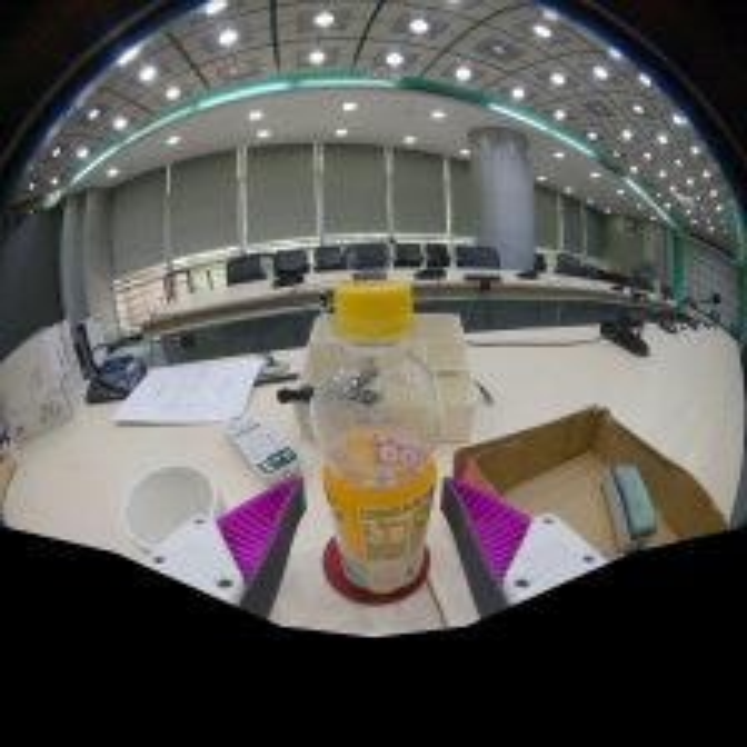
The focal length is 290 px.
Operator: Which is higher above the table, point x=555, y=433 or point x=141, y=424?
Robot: point x=555, y=433
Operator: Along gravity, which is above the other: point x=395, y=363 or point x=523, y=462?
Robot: point x=395, y=363
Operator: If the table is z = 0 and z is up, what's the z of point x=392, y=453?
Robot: around 15.2 cm
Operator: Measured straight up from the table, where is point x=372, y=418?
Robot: around 16.7 cm
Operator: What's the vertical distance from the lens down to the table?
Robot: around 22.9 cm
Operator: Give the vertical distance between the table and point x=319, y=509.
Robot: around 0.0 cm
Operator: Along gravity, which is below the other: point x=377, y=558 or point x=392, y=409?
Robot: point x=377, y=558
